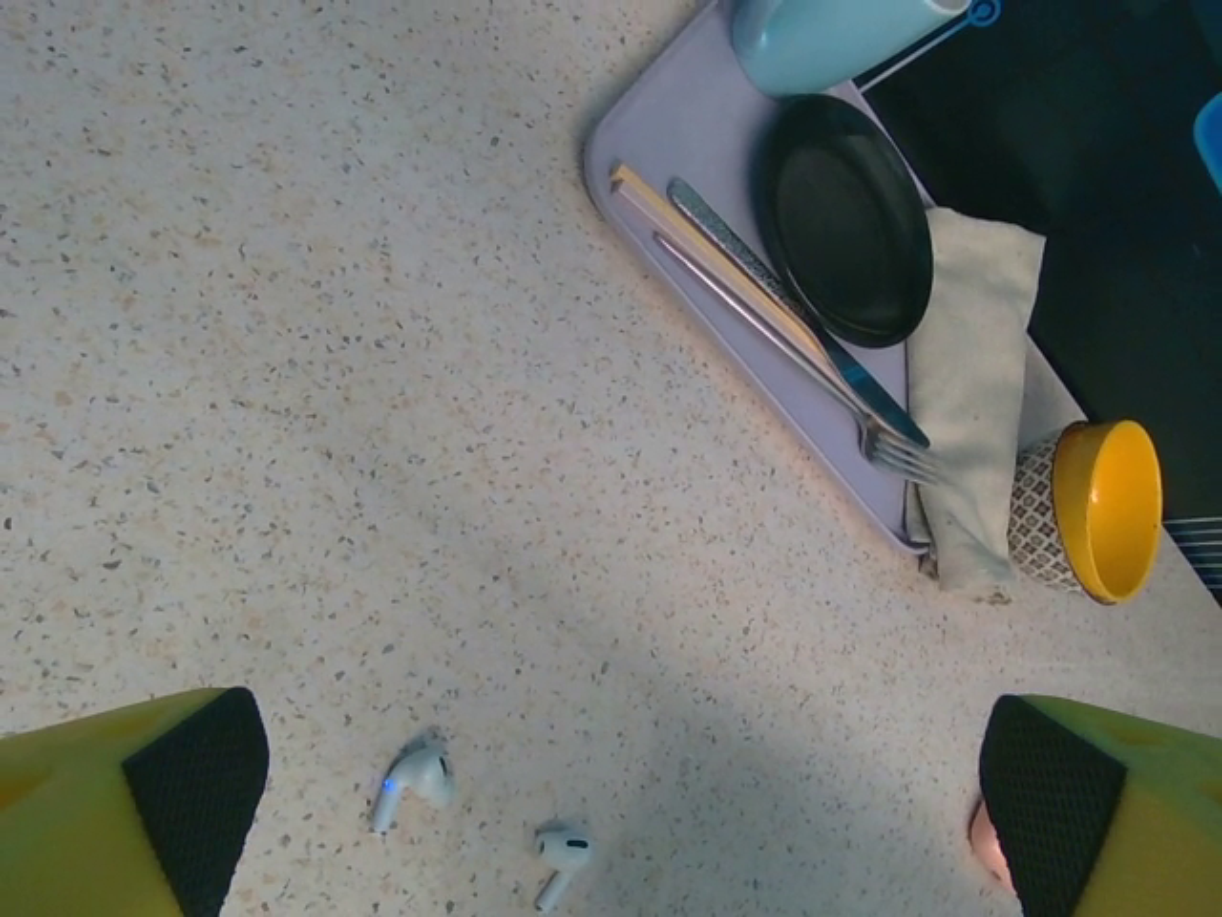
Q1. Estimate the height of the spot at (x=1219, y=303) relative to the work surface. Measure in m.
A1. 0.113

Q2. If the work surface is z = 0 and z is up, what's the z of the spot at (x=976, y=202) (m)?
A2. 0.020

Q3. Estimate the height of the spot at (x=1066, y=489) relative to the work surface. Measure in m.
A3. 0.067

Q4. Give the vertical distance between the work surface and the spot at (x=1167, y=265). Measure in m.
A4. 0.099

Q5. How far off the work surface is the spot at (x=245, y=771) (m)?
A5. 0.169

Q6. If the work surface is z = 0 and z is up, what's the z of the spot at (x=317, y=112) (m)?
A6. 0.000

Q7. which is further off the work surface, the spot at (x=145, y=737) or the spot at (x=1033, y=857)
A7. spot at (x=1033, y=857)

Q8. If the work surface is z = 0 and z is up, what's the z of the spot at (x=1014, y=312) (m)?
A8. 0.040

